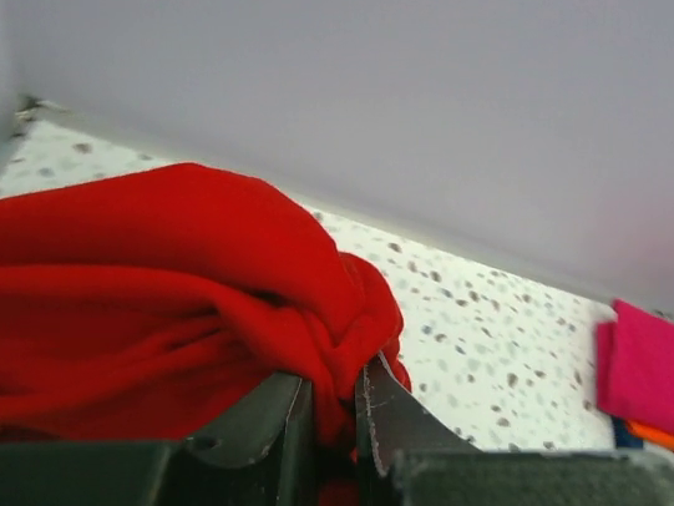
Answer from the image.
At what distance from the camera does the spot at <348, 135> appear? Reply in plain English. Answer: 65.9 centimeters from the camera.
The spot at <542, 0> from the spot at <588, 406>, distance? Reply in plain English. Answer: Best guess: 57.4 centimeters.
Given 30 centimeters, is the spot at <502, 36> nearer the camera than that? Return a boolean. Answer: false
Which is nearest the camera out of the spot at <469, 315> and the spot at <542, 0>? Reply in plain English. Answer: The spot at <542, 0>.
From the camera, how far is the spot at <632, 430>? Reply in plain English. Answer: 67.6 centimeters, roughly.
The spot at <502, 36> from the spot at <469, 315>, distance? Reply in plain English. Answer: approx 39.0 centimeters
